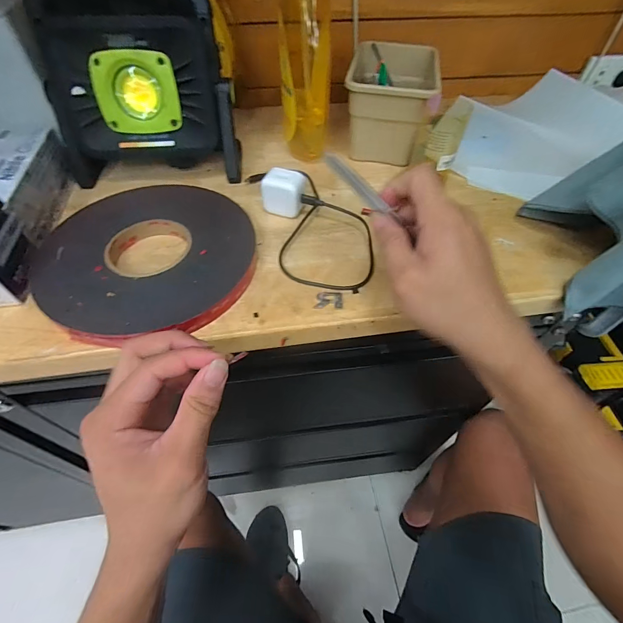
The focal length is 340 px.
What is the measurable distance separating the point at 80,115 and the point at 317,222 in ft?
0.943

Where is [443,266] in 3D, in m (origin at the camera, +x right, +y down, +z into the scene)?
(0.086, -0.030, 0.222)

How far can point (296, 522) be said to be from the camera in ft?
3.090

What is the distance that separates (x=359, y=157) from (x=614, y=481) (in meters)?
0.440

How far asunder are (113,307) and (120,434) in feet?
0.459

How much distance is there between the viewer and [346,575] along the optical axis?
866mm

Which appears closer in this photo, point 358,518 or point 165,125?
point 165,125

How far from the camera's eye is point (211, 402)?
0.214 m

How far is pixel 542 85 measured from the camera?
0.595 m

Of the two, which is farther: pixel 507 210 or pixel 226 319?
pixel 507 210

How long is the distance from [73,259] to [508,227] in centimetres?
46.9

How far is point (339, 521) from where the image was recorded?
94.5 centimetres

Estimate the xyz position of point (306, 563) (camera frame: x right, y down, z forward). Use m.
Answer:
(-0.012, 0.656, 0.885)

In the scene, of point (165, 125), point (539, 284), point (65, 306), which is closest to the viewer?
point (65, 306)

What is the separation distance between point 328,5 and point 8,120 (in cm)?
46.4

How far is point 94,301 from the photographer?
0.300 meters

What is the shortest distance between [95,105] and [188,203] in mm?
147

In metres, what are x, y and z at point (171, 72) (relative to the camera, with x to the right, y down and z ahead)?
(-0.151, -0.258, 0.367)

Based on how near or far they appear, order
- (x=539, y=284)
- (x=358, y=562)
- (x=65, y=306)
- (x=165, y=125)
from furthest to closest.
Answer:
(x=358, y=562)
(x=165, y=125)
(x=539, y=284)
(x=65, y=306)

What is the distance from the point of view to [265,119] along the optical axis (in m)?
0.536

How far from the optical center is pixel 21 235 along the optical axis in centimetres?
32.7

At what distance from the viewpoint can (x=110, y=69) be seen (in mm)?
360

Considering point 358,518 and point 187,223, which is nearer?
point 187,223
